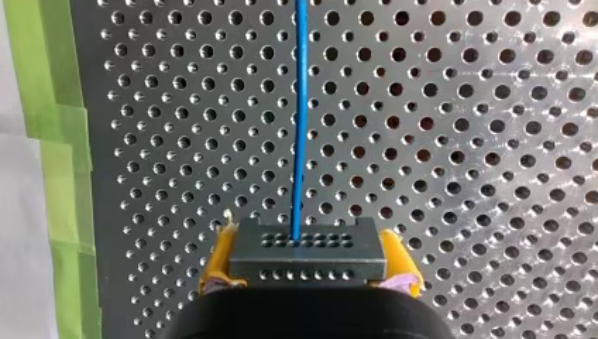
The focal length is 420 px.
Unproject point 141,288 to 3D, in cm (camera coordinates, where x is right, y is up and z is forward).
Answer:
(-12.6, -8.5, 33.7)

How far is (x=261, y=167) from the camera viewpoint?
11.38 inches

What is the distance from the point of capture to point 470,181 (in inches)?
10.49

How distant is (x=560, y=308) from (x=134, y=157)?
308 millimetres

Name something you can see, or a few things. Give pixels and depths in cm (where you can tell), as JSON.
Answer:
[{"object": "perforated counter", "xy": [457, 141], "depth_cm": 26.1}, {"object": "blue cable", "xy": [301, 119]}]

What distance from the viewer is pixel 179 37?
27.4 cm

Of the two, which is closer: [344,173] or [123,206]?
[344,173]

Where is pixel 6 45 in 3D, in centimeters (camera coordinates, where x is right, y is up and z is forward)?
(-20.7, 9.5, 29.8)

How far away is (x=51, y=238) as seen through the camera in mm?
339

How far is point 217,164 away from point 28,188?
15.8 centimetres

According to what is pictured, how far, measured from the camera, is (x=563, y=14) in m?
0.232

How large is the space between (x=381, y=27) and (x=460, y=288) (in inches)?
7.08

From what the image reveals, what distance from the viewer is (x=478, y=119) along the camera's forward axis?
25.5 cm

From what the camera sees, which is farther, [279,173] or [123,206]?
[123,206]

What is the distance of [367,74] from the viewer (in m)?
0.259

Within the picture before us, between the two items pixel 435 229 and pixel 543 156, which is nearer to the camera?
pixel 543 156

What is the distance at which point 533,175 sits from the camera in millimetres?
259

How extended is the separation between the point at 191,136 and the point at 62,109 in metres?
0.098
